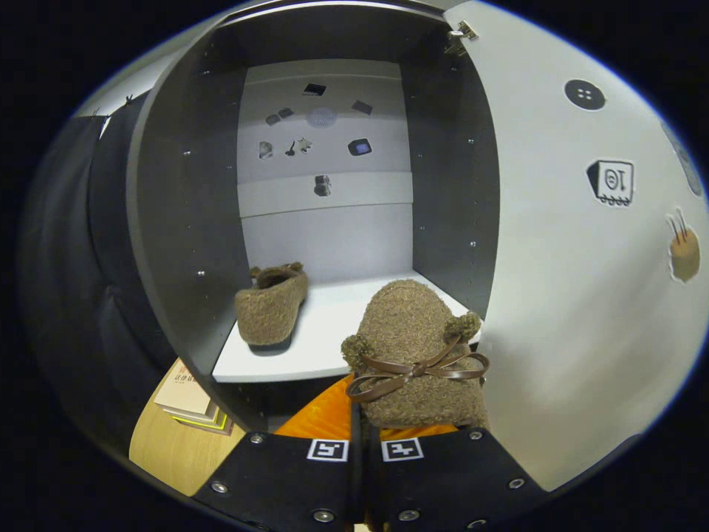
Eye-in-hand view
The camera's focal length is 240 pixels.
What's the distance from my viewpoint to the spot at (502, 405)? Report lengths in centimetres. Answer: 20.5 cm
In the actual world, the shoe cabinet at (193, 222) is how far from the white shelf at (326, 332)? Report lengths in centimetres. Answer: 22.0 cm
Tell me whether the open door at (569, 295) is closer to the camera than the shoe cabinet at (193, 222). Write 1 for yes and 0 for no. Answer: 1
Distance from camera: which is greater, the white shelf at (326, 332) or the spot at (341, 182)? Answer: the spot at (341, 182)
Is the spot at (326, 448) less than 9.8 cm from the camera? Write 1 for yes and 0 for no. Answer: 1
